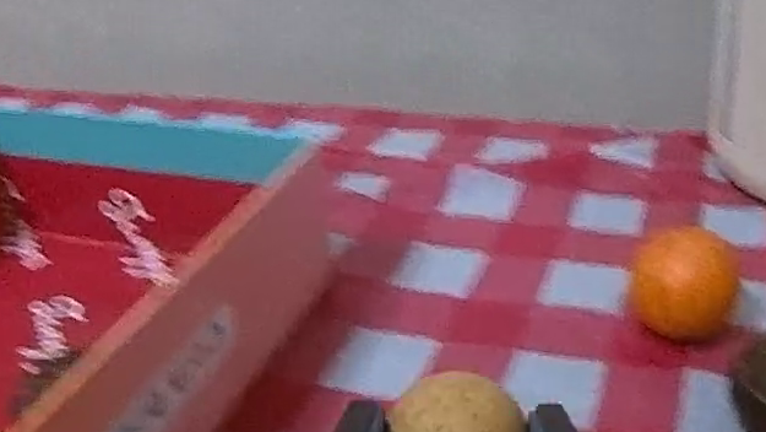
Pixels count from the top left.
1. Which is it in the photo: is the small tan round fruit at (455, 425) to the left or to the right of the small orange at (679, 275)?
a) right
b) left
b
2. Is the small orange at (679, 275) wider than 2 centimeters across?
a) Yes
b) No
a
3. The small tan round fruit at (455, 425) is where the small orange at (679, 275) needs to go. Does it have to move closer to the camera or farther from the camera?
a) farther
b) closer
b
